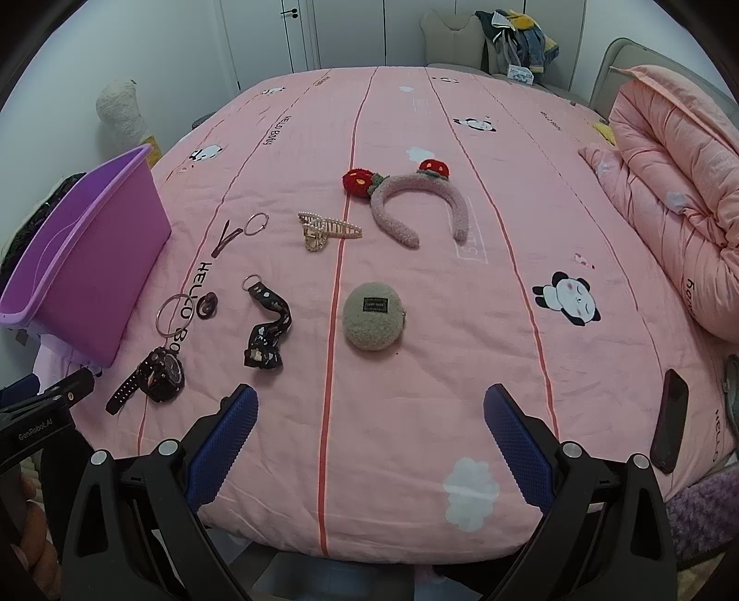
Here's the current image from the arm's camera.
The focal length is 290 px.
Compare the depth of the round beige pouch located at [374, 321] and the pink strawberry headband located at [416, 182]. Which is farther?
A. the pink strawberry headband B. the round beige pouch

A. the pink strawberry headband

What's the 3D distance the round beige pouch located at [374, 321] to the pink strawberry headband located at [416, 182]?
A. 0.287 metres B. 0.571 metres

A. 0.287 metres

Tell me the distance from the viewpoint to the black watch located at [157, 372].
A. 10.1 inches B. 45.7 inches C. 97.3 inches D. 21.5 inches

A. 10.1 inches

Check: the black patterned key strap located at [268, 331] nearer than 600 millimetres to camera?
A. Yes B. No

A. Yes

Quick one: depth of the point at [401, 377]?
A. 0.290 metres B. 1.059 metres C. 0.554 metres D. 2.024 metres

A. 0.290 metres

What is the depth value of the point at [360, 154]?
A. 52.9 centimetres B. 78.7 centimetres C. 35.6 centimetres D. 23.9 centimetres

A. 52.9 centimetres

